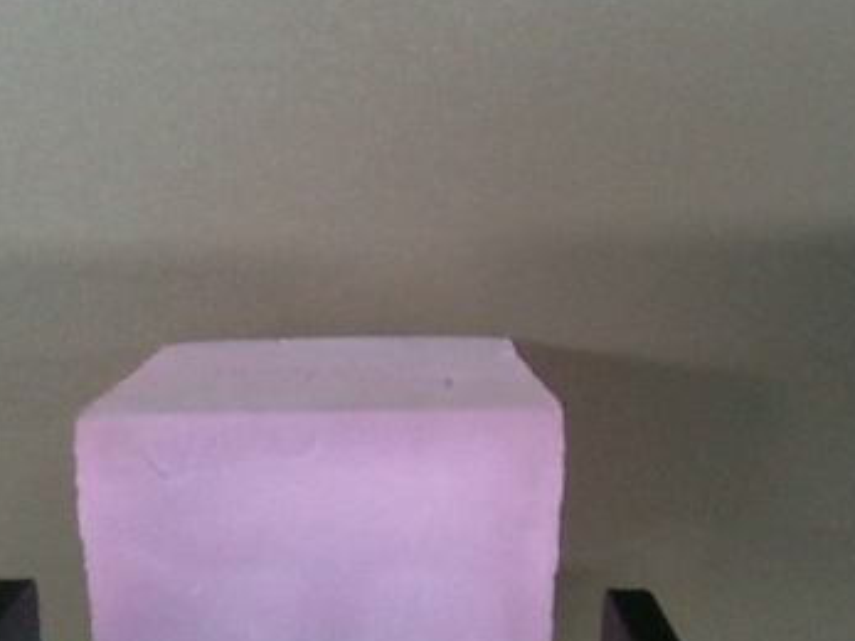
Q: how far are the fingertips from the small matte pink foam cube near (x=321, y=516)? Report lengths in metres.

0.055 m

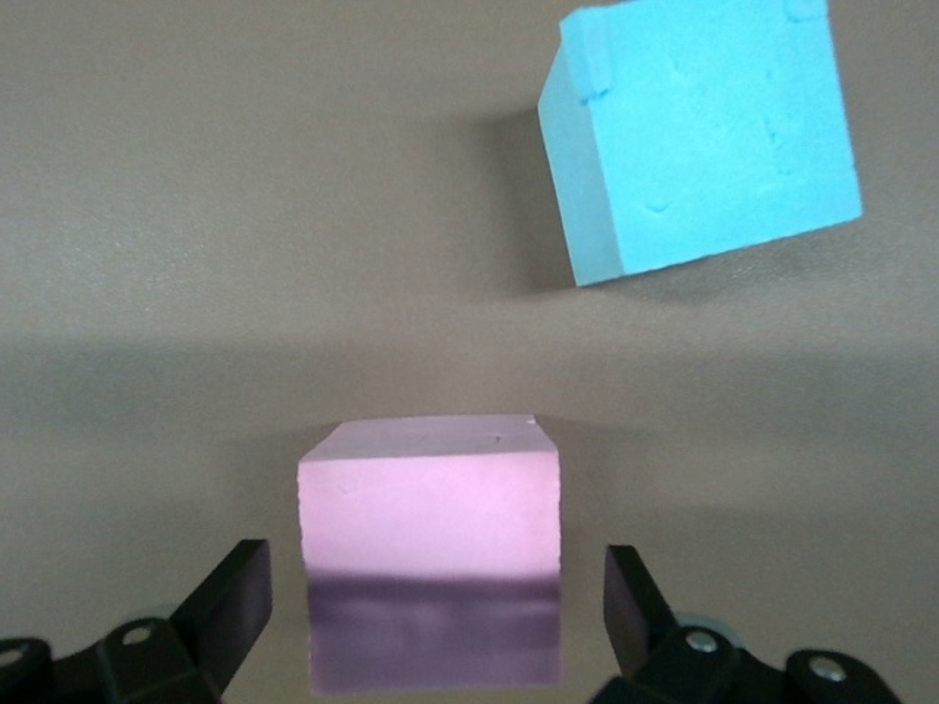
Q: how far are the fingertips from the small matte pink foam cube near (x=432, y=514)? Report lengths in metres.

0.043 m

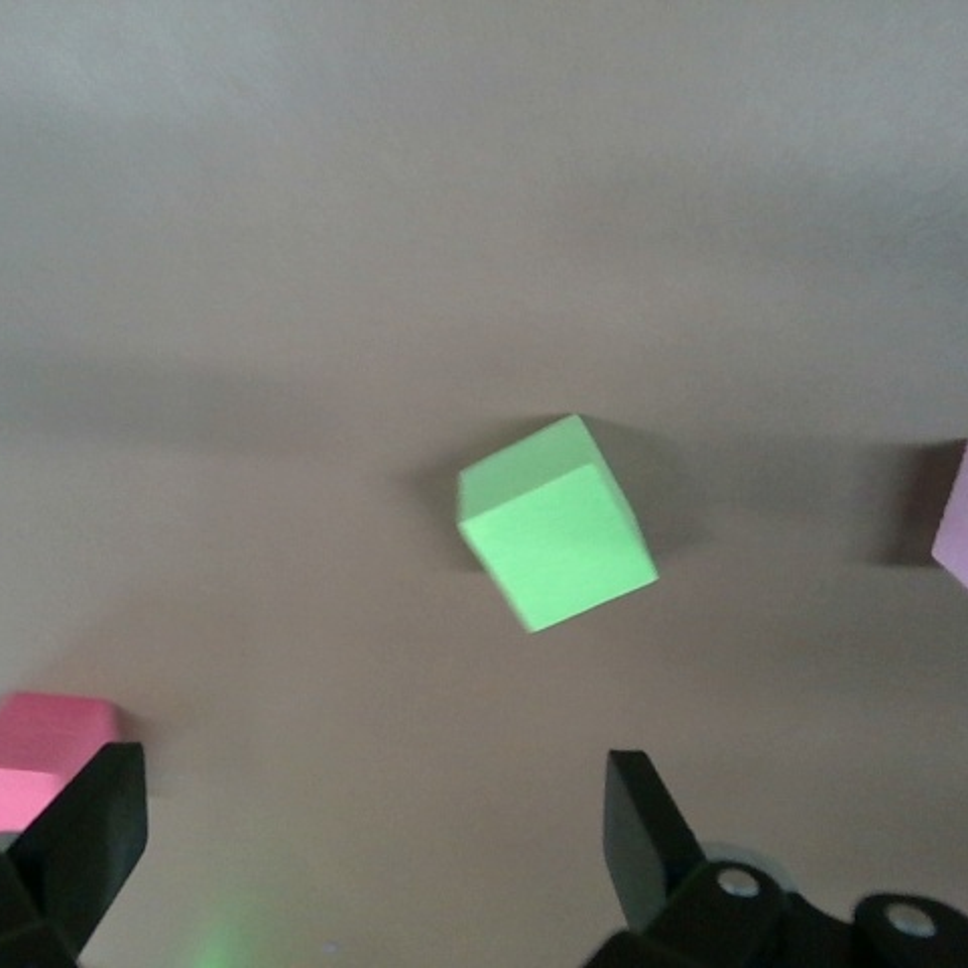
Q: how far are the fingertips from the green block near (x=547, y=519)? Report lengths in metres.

0.169 m

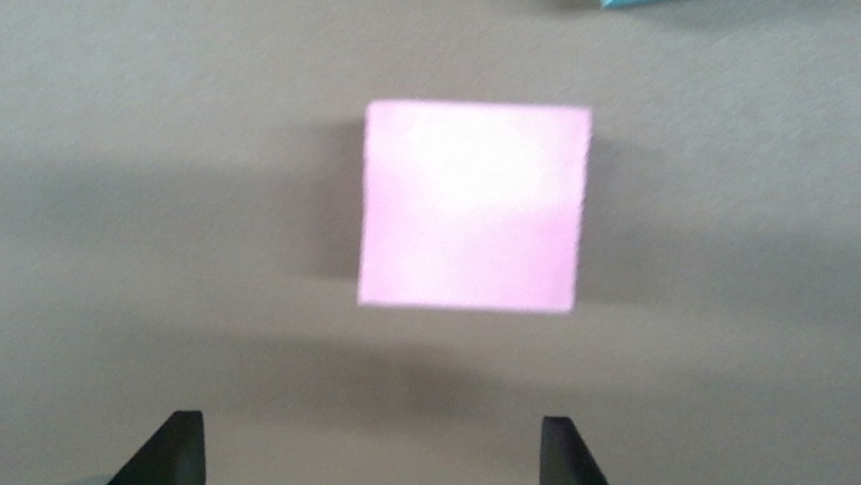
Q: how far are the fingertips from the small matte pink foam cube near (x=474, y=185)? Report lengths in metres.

0.080 m

